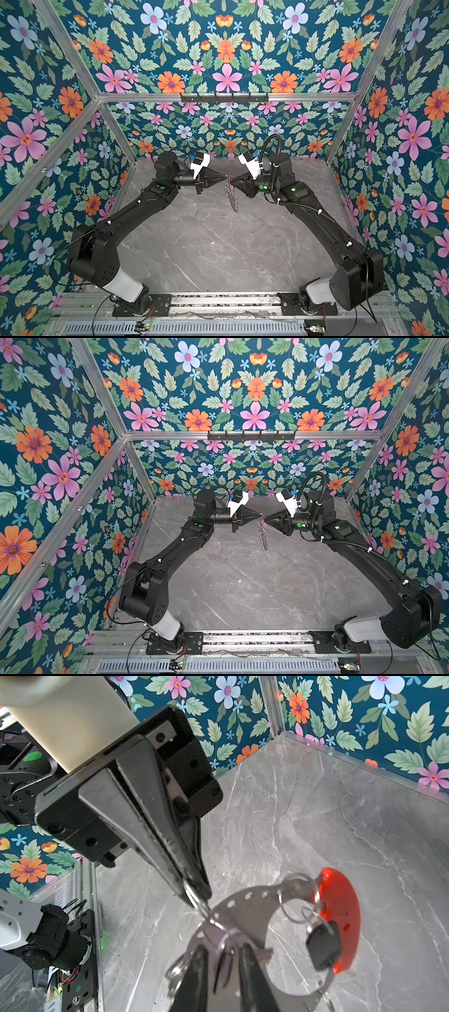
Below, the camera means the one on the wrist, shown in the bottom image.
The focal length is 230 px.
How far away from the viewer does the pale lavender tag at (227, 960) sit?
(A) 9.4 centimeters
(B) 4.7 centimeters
A
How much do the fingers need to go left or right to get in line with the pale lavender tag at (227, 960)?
0.3 centimeters to the right.
